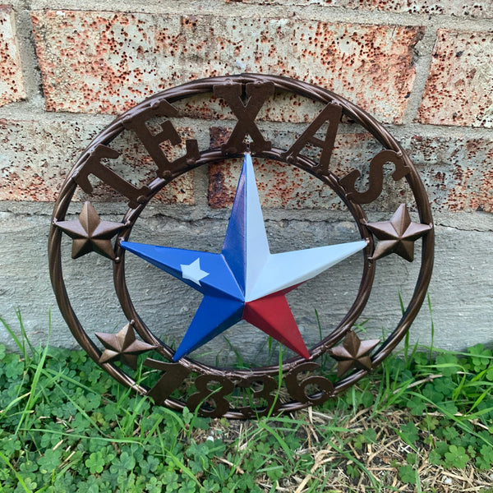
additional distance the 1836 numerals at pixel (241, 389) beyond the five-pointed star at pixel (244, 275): 95 millimeters
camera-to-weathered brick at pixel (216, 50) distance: 494 millimeters
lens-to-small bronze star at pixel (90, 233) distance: 497 millimeters
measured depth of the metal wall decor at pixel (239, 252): 498 millimeters
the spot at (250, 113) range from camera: 490 millimeters
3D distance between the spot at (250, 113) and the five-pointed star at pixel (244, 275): 113 millimeters
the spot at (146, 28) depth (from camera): 485 millimeters
